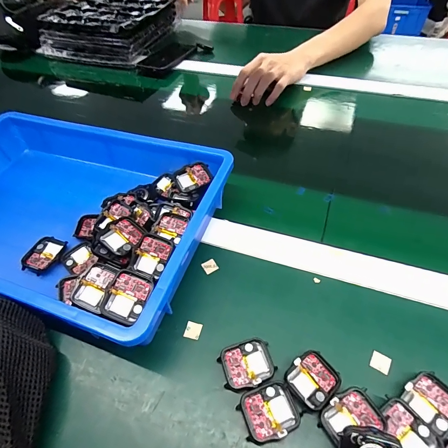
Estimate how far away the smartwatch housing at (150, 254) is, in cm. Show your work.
Opposite edges: (161, 237), (143, 275)
True size ~ 4.1 cm
Apparent size = sqrt((161 - 143)**2 + (275 - 237)**2) = 42 px
Focal length ~ 300 px
Distance from the camera = focal length * true size / apparent size = 300 * 4.1 / 42 = 29.3 cm
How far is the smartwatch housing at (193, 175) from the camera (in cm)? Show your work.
Opposite edges: (175, 184), (209, 170)
True size ~ 4.5 cm
Apparent size = sqrt((209 - 175)**2 + (184 - 170)**2) = 37 px
Distance from the camera = focal length * true size / apparent size = 300 * 4.5 / 37 = 36.5 cm
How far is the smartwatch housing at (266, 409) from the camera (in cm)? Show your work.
Opposite edges: (259, 386), (279, 440)
True size ~ 4.8 cm
Apparent size = sqrt((279 - 259)**2 + (440 - 386)**2) = 58 px
Distance from the camera = focal length * true size / apparent size = 300 * 4.8 / 58 = 24.8 cm
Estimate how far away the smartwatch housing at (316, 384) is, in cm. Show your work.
Opposite edges: (293, 360), (330, 397)
True size ~ 4.6 cm
Apparent size = sqrt((330 - 293)**2 + (397 - 360)**2) = 52 px
Distance from the camera = focal length * true size / apparent size = 300 * 4.6 / 52 = 26.5 cm
